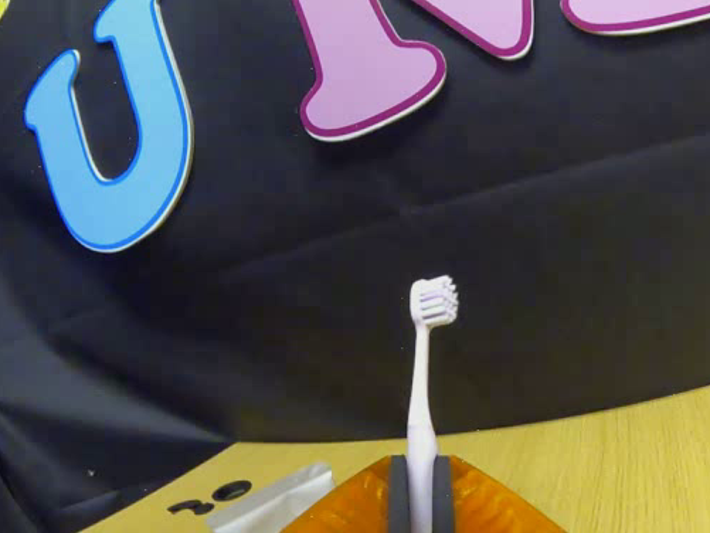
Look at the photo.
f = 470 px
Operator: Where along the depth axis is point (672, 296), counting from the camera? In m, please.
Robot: 0.286
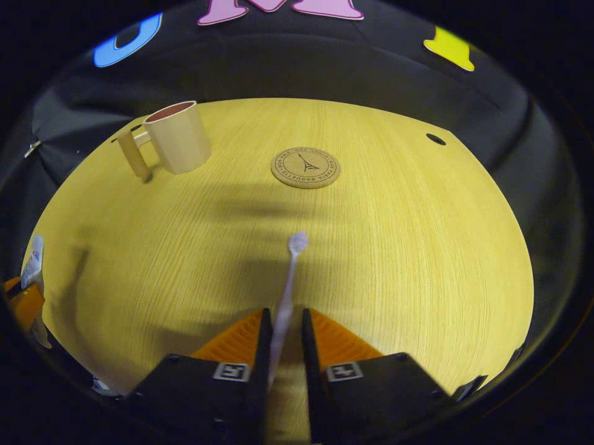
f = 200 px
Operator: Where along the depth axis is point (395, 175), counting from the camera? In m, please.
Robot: 0.261
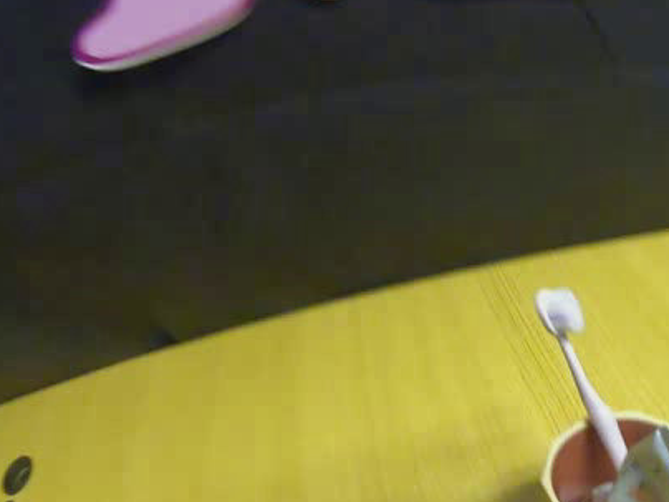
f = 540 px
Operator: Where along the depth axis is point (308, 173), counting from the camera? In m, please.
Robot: 0.418
